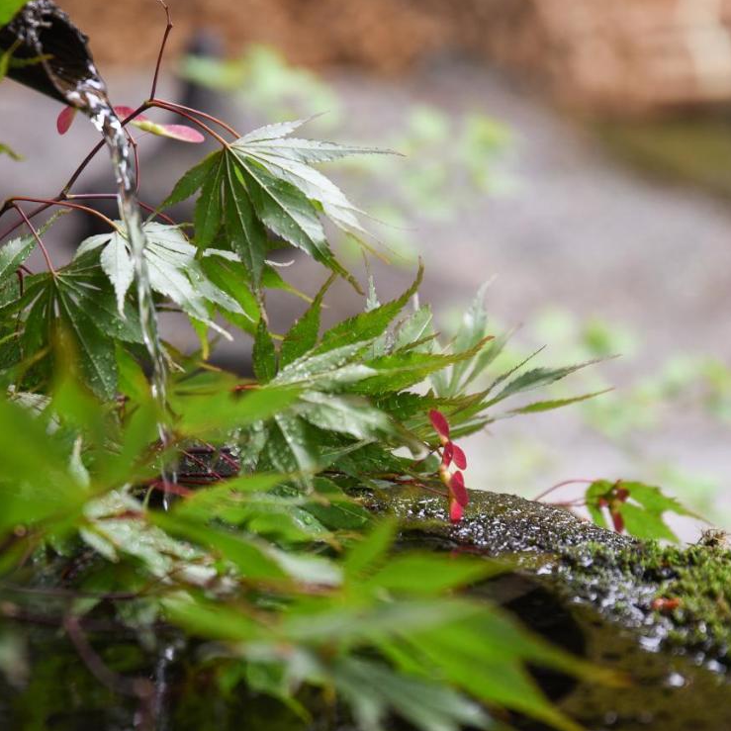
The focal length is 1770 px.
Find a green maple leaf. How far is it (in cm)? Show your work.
Position in the image: (270, 195)
Endpoints: (168, 197), (386, 151)
Size in the image = sqrt((386 - 168)^2 + (197 - 151)^2) = 223 px
True size: about 7.2 cm
Depth = focal length * true size / size in the image = 1770 * 7.2 / 223 = 57.1 cm
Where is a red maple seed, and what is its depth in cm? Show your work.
Position in the image: (161, 129)
Endpoints: (114, 111), (203, 139)
Size in the image = sqrt((203 - 114)^2 + (139 - 111)^2) = 93 px
True size: about 3.0 cm
Depth = focal length * true size / size in the image = 1770 * 3.0 / 93 = 57.1 cm
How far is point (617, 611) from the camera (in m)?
0.55
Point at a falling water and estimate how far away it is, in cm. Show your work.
Position in the image: (132, 223)
Endpoints: (33, 13), (166, 503)
Size in the image = sqrt((166 - 33)^2 + (503 - 13)^2) = 508 px
True size: about 16.4 cm
Depth = focal length * true size / size in the image = 1770 * 16.4 / 508 = 57.1 cm
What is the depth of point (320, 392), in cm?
53.9
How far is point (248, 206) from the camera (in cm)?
57.7
